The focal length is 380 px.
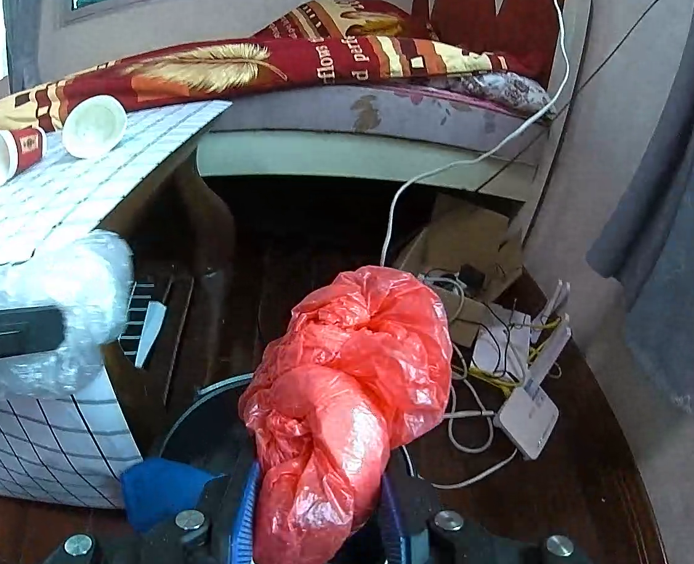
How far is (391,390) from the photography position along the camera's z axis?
0.097 meters

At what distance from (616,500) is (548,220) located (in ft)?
2.142

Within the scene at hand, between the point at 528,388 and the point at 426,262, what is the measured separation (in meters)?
0.428

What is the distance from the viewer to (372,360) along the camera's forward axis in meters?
0.101

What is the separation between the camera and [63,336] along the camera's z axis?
11.6 centimetres

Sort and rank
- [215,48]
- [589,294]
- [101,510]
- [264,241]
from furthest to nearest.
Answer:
[264,241]
[589,294]
[215,48]
[101,510]

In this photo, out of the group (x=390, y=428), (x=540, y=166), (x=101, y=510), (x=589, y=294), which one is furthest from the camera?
(x=540, y=166)

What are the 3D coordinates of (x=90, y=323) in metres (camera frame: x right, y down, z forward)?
(-0.101, 0.013, 0.124)

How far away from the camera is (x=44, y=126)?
1.793ft

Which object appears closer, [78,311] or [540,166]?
[78,311]

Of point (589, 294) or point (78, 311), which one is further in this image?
point (589, 294)

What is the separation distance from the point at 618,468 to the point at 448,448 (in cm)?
36.0

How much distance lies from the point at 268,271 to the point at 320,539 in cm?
87.2

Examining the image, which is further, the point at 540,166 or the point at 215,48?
the point at 540,166

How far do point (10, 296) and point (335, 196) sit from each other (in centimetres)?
95.4

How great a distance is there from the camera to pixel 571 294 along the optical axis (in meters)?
0.759

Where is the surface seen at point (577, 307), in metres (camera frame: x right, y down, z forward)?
(0.517, 0.034, 0.735)

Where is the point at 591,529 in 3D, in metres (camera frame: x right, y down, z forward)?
(0.448, 0.401, 0.453)

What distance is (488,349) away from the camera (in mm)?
738

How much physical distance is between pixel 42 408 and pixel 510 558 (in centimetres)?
32.9

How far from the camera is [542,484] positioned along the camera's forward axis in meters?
0.527

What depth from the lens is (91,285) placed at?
12.8 centimetres

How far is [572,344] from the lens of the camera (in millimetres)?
743
